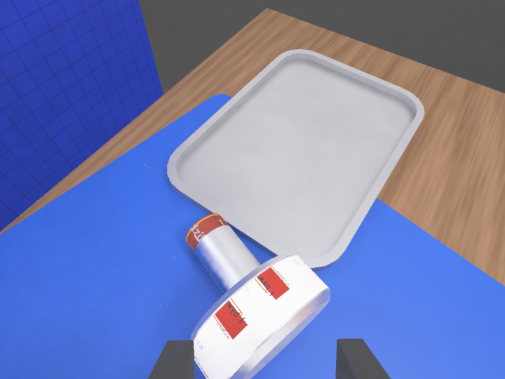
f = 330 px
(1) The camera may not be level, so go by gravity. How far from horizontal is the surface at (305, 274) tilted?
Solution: 45 deg
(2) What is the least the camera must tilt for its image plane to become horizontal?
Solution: 33 deg
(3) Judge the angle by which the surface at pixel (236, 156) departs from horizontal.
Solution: 0 deg
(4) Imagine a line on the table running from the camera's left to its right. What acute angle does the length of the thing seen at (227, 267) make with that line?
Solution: 52 deg
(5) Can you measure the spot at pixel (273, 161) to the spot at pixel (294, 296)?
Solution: 17 centimetres
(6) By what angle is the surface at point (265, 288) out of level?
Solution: 5 deg
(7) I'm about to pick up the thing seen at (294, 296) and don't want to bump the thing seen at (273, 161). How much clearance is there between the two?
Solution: 2 centimetres
